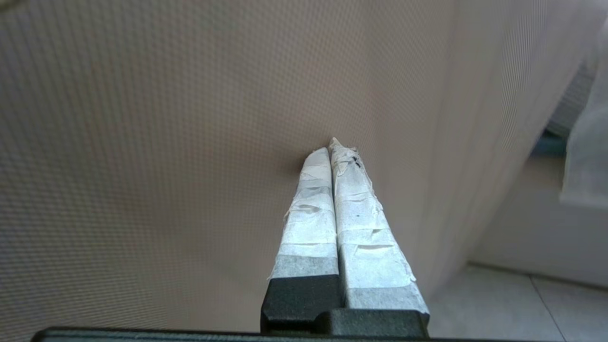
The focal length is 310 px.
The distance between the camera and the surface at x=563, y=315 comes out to 73 cm.
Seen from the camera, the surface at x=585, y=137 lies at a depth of 44 cm.
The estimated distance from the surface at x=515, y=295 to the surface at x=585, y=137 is 51 cm.
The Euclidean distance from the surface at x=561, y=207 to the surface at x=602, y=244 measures 15 cm.
